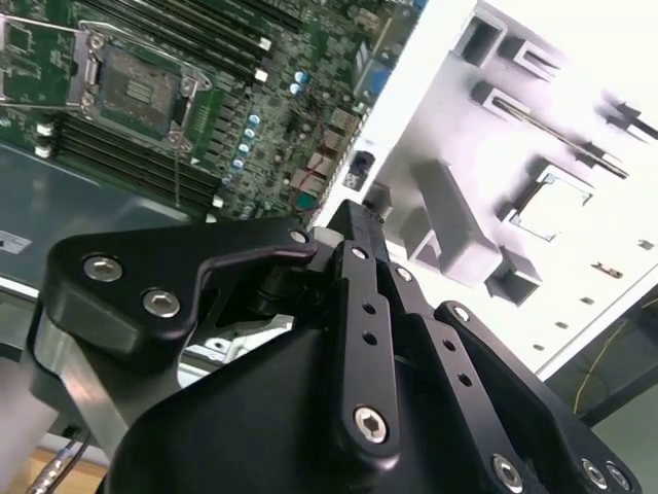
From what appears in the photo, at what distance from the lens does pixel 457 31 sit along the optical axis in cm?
16.1

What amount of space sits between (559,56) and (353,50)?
0.159 m

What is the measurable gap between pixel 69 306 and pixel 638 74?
407 mm

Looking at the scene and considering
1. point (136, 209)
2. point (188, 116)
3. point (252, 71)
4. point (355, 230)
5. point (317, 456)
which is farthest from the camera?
point (136, 209)

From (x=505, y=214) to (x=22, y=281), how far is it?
37.1 centimetres

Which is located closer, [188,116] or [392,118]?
[392,118]

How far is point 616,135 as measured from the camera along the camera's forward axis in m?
0.337

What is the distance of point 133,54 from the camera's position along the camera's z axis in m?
0.306

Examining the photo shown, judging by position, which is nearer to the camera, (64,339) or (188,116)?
(64,339)

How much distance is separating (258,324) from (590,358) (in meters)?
1.877

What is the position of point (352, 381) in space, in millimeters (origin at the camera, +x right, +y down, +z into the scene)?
(4, 24, 71)

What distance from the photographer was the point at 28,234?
0.927 ft

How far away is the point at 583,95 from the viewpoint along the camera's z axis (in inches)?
12.70

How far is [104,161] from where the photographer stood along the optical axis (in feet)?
1.156

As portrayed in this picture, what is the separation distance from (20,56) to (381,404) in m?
0.387

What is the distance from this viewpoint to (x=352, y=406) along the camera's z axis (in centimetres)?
6.6

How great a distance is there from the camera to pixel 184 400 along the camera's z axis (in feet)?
0.205

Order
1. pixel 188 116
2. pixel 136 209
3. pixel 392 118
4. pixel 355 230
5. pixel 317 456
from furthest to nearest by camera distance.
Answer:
pixel 136 209 > pixel 188 116 > pixel 392 118 > pixel 355 230 > pixel 317 456

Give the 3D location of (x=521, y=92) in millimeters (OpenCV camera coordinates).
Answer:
(155, -121, 323)

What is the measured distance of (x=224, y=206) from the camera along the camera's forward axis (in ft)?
1.208

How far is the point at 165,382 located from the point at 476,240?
0.211m

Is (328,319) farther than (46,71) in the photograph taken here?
No

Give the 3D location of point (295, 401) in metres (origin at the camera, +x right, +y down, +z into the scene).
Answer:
(-0.006, 0.028, 0.072)
